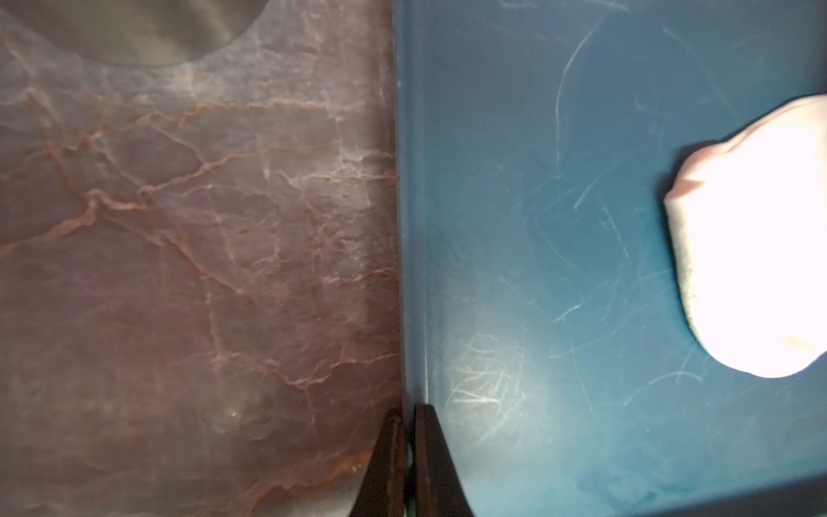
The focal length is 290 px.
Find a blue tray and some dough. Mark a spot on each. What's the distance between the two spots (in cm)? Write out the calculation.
Blue tray: pixel (558, 103), depth ≈ 9.7 cm
Dough: pixel (745, 201), depth ≈ 10.1 cm
Difference in the image plane ≈ 7.4 cm
Depth difference = 10.1 − 9.7 = 0.4 cm
Distance = √(difference in the image plane² + depth difference²) = √(7.4² + 0.4²) = 7.4 cm
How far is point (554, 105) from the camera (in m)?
0.097
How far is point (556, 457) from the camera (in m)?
0.104
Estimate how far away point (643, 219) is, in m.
0.104
